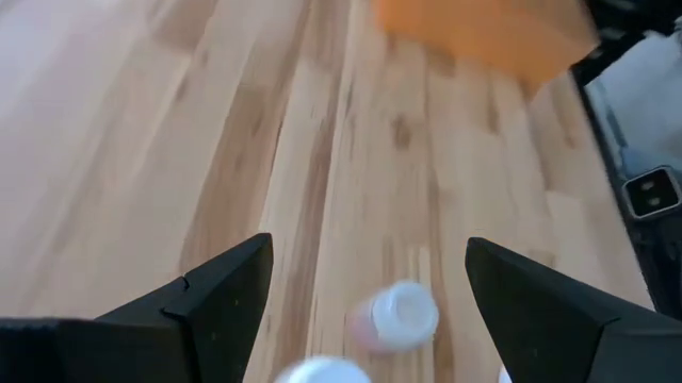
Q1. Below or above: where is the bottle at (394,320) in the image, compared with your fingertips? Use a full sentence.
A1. The bottle at (394,320) appears below the fingertips in the image.

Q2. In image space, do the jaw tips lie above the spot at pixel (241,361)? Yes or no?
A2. Yes.

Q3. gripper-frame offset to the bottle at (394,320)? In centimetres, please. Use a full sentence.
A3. The fingertips will meet the bottle at (394,320) after a gripper-frame move of 1.6 cm to the right, 6.8 cm down and 5.0 cm forward.

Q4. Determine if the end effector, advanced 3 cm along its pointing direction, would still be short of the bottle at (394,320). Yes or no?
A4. Yes.

